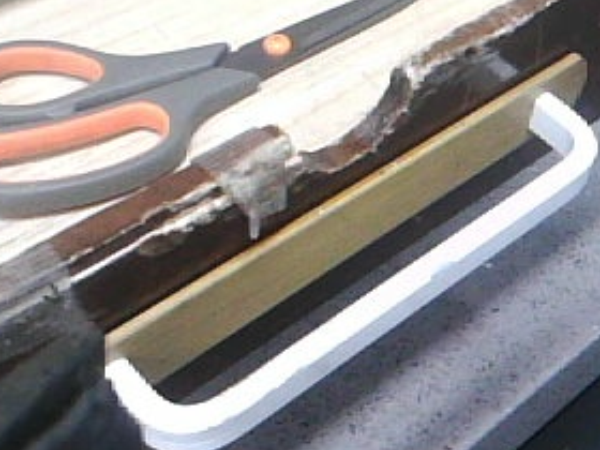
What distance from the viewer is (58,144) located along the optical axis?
0.356 metres

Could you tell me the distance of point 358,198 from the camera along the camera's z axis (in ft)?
0.952

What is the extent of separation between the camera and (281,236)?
0.914 ft

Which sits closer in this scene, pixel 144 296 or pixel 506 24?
pixel 144 296

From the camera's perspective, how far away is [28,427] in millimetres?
94

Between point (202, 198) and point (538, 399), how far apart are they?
23.0 cm

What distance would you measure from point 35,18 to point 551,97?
0.199 meters

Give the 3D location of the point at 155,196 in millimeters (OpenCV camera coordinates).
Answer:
(-33, -7, 250)

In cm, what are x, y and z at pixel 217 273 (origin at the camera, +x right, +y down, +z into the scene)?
(-2.1, 1.2, 27.2)

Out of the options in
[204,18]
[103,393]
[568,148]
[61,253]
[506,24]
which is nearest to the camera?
[103,393]

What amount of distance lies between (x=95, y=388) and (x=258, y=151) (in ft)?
0.513

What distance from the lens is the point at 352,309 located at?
274mm

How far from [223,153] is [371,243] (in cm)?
6.9

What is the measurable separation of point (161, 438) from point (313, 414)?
0.584ft

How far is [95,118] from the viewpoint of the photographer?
357 millimetres

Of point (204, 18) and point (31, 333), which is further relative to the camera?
point (204, 18)

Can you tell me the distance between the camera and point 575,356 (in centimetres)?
43.6

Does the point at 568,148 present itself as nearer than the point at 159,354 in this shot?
No

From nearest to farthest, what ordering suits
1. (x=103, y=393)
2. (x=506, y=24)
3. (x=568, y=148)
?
(x=103, y=393)
(x=506, y=24)
(x=568, y=148)

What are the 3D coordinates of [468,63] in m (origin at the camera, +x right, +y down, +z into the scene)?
(0.047, -0.046, 0.291)

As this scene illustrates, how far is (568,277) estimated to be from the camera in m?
0.464

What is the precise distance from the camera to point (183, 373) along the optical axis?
0.954 ft

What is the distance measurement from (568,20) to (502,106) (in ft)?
0.112
